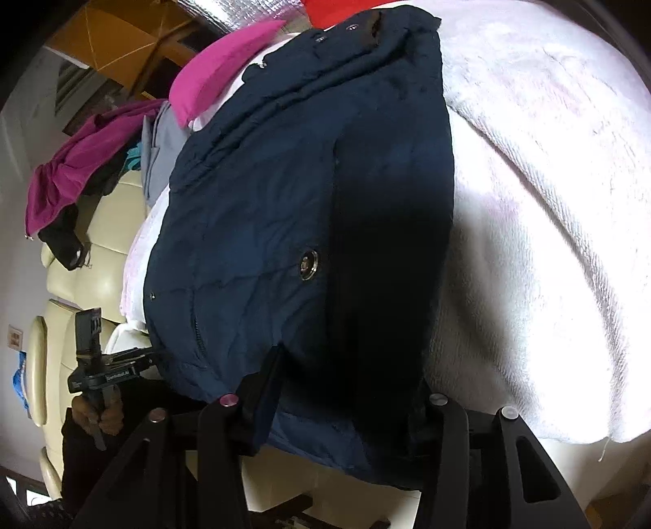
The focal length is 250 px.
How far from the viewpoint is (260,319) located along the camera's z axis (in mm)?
141

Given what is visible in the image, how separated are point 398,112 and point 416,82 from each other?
3.7 cm

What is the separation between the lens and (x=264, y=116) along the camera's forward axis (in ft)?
0.673

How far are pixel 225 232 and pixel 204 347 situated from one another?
100 millimetres

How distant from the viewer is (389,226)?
3.92 inches

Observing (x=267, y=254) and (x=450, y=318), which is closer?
(x=450, y=318)

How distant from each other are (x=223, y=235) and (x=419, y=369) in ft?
0.550

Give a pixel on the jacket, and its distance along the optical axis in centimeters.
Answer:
[285,212], 14.6 centimeters

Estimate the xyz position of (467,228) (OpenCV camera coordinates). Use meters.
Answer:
(0.059, -0.024, 0.094)

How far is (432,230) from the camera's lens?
3.52 inches

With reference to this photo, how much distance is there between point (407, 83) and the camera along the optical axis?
11.6 cm

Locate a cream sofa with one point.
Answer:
[73, 285]

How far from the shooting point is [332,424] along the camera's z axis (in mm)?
112

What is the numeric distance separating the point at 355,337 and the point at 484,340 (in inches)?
2.12

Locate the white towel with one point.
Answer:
(549, 204)

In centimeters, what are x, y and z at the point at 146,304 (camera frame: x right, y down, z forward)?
(-27.7, 2.9, 30.3)

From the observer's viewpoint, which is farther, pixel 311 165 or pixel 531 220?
pixel 311 165

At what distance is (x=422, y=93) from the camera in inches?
4.21

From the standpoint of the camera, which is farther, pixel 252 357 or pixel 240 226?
pixel 240 226
